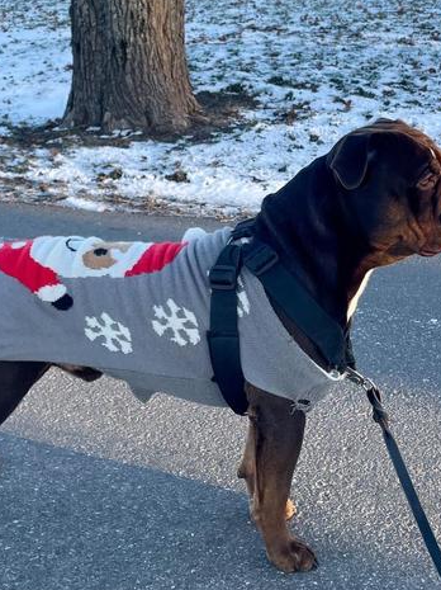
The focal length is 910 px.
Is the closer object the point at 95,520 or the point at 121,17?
the point at 95,520

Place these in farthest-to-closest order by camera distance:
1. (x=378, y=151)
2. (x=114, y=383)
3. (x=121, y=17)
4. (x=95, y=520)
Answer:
(x=121, y=17) → (x=114, y=383) → (x=95, y=520) → (x=378, y=151)

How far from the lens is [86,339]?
9.36ft

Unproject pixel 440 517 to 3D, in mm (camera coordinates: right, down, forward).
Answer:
(765, 770, 3171)

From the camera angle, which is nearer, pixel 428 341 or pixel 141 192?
pixel 428 341

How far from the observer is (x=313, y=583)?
288cm

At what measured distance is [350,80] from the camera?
451 inches

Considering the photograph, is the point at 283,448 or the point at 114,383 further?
the point at 114,383

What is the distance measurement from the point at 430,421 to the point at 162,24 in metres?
6.45

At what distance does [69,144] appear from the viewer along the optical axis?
9.04 metres

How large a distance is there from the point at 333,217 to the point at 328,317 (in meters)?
0.31

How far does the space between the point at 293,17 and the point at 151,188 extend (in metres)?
11.1

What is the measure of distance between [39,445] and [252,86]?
26.4 ft

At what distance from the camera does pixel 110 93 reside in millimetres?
9308

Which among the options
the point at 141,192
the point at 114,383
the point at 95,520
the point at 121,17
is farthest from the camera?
the point at 121,17

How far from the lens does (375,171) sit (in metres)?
2.72

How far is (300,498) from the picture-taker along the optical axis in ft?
10.9

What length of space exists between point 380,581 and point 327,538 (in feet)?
0.93

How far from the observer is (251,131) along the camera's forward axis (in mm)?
9175

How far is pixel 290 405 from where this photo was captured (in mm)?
2800

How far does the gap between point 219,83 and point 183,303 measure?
892cm

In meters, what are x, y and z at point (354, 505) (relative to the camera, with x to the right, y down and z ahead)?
(0.48, 0.75, 3.26)

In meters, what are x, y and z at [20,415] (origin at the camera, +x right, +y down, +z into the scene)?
(-0.85, 0.51, 3.99)
